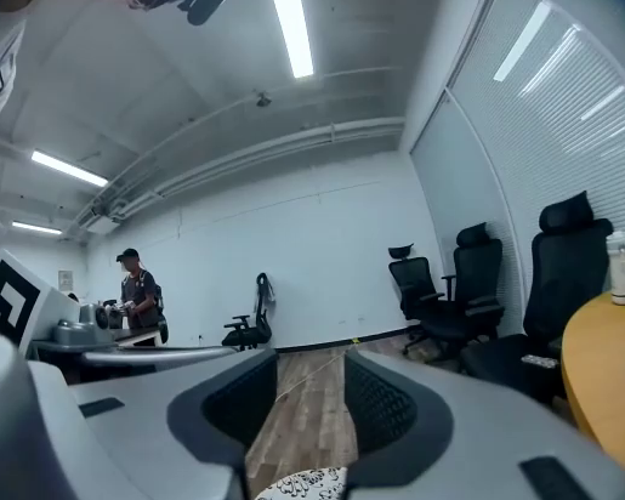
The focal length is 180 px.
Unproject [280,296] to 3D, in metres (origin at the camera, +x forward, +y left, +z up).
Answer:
(2.337, 0.418, -0.617)

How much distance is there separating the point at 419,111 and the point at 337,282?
7.278ft

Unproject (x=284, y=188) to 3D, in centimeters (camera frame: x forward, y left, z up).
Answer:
(255.7, 39.9, 88.6)

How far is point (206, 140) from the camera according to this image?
2354 mm

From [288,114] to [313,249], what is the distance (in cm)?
197.1

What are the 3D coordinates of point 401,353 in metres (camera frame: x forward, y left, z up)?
(1.596, -0.916, -1.055)

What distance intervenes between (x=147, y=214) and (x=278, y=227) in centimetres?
287.7

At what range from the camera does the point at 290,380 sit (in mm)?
1484

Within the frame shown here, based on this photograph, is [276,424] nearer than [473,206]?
Yes

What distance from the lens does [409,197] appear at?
226.0cm

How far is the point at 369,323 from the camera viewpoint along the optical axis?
85.19 inches

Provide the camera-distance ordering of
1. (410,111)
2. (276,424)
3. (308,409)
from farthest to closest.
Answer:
(410,111)
(308,409)
(276,424)

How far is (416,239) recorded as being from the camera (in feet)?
7.147

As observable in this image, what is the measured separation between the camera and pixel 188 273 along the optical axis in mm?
2559

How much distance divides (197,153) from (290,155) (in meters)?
1.536

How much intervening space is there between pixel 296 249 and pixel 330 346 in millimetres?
1356

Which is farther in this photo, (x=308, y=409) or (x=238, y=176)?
(x=238, y=176)

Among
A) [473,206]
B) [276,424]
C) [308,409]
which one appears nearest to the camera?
[276,424]

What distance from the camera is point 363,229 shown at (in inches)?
91.36

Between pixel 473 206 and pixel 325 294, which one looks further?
pixel 325 294

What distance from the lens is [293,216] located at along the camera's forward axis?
8.123 feet

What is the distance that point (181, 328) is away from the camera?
2.444 meters

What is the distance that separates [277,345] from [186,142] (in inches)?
130.17
